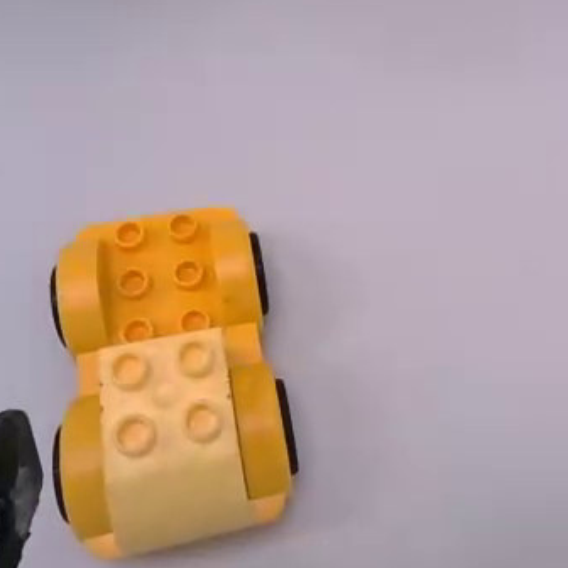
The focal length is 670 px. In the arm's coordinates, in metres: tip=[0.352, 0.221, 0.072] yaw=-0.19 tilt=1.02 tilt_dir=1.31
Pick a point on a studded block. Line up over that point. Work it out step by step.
Studded block: at (174, 438)
Going straight down, the gripper lands at: (321, 529)
Offset right in the image: about -0.038 m
Offset up in the image: about 0.015 m
Image right, in the arm's axes = (cos(yaw), sin(yaw)) = (cos(-0.19), sin(-0.19)) = (0.982, -0.189)
Image up, in the arm's axes = (-sin(yaw), cos(yaw)) = (0.189, 0.982)
Move = offset right * image right + offset up * image up = -0.038 * (0.982, -0.189) + 0.015 * (0.189, 0.982) = (-0.034, 0.022) m
Target = tip + move = (0.352, 0.221) + (-0.034, 0.022) = (0.318, 0.243) m
Distance to move = sqrt((-0.034)^2 + 0.022^2) = 0.040 m
Already lined up (within 0.02 m)? 0.040 >= 0.02, so no
